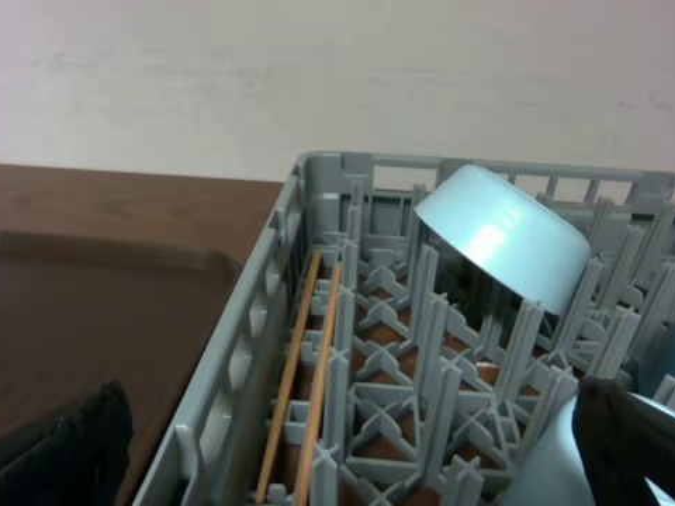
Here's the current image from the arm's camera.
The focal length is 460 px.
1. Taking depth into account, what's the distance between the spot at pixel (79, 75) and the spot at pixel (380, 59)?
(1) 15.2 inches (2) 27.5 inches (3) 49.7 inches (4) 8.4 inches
1
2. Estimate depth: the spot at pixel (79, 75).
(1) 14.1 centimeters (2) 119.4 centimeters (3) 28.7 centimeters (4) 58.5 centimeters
4
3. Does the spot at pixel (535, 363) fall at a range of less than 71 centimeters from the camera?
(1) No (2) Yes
2
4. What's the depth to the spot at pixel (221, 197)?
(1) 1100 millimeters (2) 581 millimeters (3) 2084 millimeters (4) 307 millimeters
2
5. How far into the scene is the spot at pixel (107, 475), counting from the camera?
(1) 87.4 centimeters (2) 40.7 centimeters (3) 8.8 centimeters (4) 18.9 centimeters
3
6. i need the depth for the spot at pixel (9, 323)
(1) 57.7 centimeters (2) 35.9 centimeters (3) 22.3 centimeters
2
